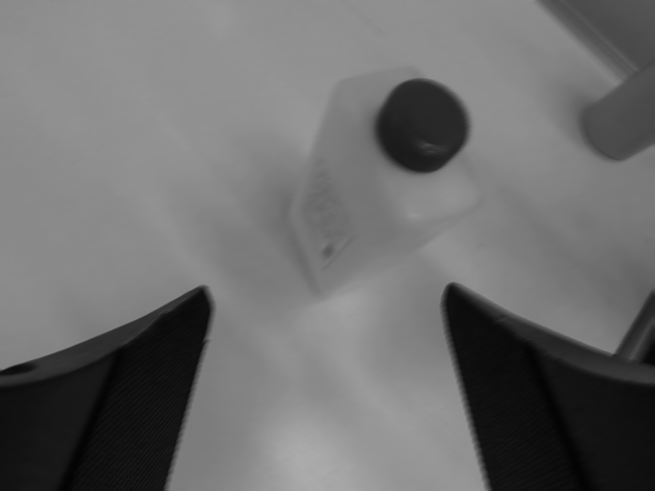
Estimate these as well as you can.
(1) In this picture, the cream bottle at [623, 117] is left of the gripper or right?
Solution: It's right for the cream bottle at [623, 117].
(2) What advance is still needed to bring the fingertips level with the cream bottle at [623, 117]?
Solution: I'd say 26.3 centimeters.
